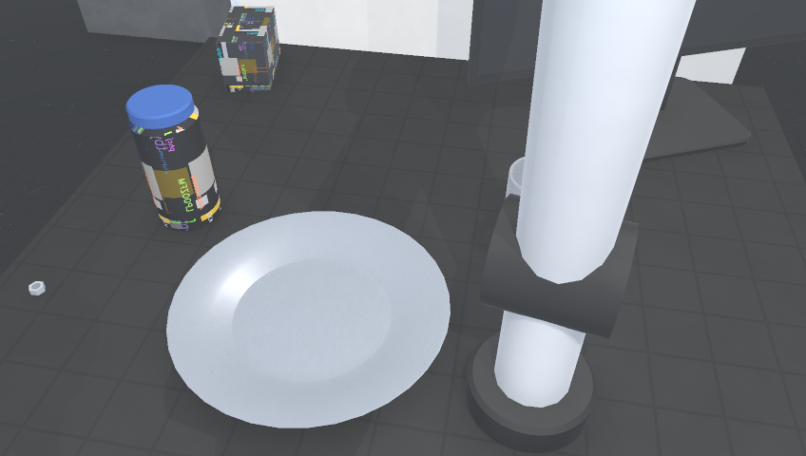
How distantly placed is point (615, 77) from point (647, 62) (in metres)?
0.014

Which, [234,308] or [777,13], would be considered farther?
[777,13]

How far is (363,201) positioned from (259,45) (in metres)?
0.294

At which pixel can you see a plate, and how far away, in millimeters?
[308, 319], 623 millimeters

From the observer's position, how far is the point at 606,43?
264 mm

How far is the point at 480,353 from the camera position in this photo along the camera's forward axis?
55.6cm

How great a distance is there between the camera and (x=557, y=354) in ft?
1.548

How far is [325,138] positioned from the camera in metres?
0.852

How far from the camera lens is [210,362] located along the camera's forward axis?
57.5cm

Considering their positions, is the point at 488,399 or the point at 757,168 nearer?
the point at 488,399

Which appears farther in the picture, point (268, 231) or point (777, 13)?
point (777, 13)

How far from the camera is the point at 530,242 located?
400mm

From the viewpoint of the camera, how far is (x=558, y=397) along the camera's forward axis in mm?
516

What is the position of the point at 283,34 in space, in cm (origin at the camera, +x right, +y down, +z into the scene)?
(-22.1, -35.9, 121.3)

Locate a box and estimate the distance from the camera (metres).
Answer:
(249, 48), 0.890 metres

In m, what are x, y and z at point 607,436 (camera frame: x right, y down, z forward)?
(0.169, 0.172, 0.538)

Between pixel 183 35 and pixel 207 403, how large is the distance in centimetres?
206.6

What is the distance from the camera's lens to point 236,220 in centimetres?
73.2

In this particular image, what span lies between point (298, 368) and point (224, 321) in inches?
3.60
